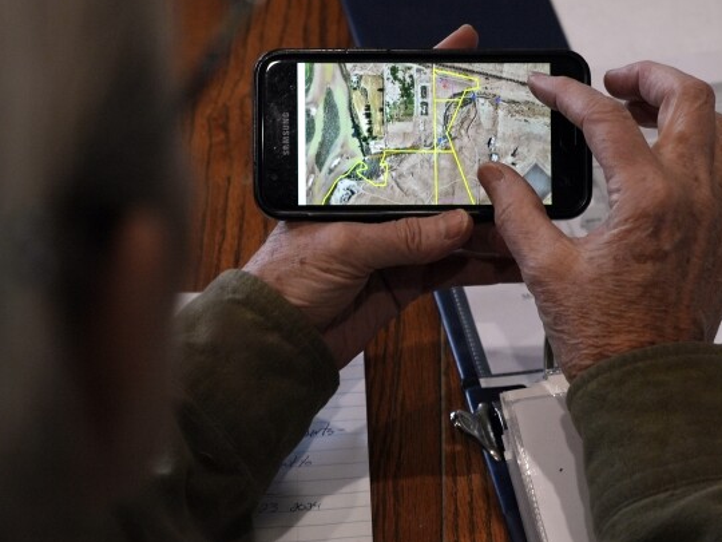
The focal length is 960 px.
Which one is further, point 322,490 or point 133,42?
point 322,490

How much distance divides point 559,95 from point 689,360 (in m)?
0.18

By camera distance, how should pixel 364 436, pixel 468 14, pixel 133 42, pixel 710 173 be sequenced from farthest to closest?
pixel 468 14 > pixel 364 436 > pixel 710 173 > pixel 133 42

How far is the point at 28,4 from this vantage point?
273 mm

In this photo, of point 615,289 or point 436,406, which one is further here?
point 436,406

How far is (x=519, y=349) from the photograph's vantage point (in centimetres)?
70

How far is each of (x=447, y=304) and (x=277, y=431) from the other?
20 centimetres

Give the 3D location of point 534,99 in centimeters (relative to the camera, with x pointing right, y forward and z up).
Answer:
(11, 61, 11)

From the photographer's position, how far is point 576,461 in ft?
1.82

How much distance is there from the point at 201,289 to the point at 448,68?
259mm

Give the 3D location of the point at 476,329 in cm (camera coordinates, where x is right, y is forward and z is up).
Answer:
(9, 71, -4)

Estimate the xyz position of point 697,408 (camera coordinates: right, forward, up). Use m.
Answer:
(0.16, 0.46, -0.07)

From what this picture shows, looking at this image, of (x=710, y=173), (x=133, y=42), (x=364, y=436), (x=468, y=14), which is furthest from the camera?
(x=468, y=14)

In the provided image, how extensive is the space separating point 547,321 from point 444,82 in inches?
7.2

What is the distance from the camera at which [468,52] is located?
24.1 inches

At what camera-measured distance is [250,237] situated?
77cm

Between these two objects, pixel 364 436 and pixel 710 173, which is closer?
pixel 710 173

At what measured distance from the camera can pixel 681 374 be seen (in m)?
0.47

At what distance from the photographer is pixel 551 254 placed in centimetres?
53

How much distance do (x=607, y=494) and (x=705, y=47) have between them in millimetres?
535

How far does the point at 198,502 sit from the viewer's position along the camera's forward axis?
21.4 inches

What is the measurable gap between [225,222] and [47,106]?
0.50m

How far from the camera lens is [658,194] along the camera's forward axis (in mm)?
512
